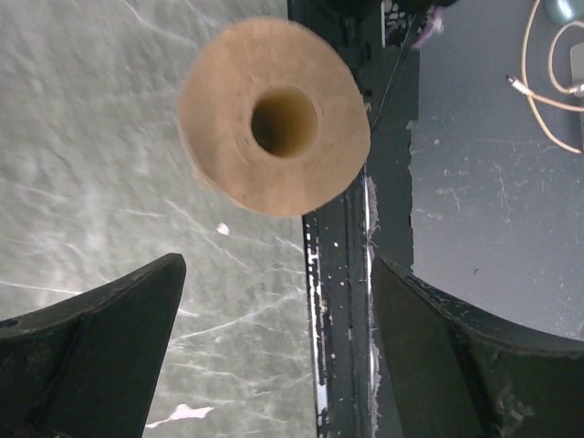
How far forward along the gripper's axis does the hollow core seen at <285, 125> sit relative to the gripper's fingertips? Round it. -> 0.12 metres forward.
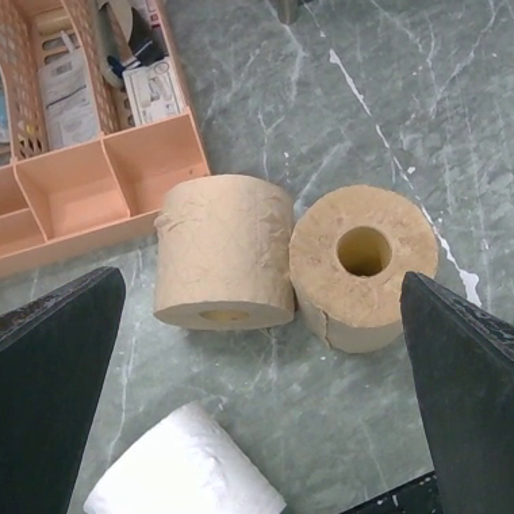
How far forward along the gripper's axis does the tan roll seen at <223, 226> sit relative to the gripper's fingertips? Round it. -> 0.18 metres forward.
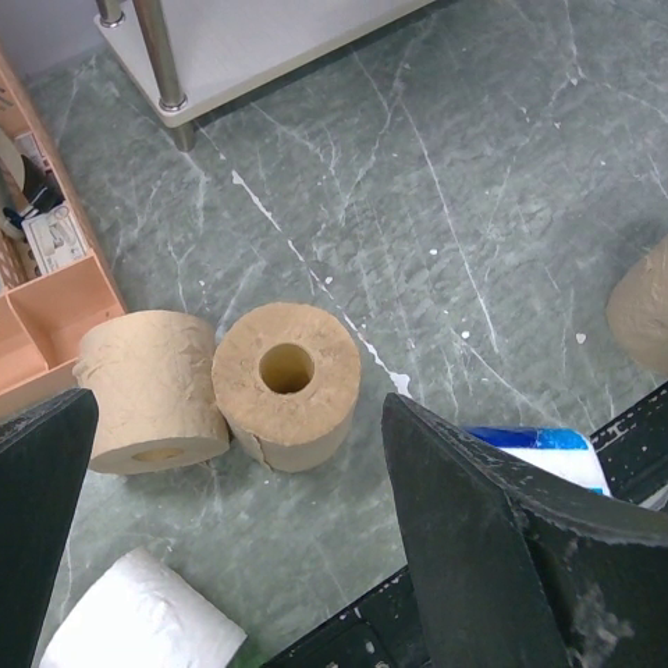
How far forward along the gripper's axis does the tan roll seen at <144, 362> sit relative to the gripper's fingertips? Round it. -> 0.17 metres forward.
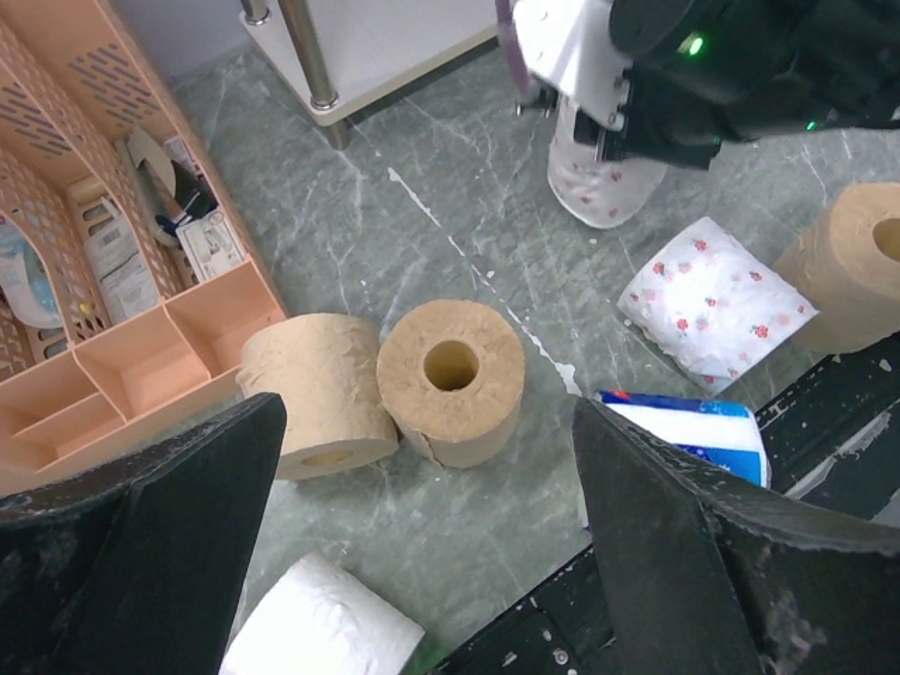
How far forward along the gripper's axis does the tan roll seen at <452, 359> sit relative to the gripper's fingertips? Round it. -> 0.19 metres forward.
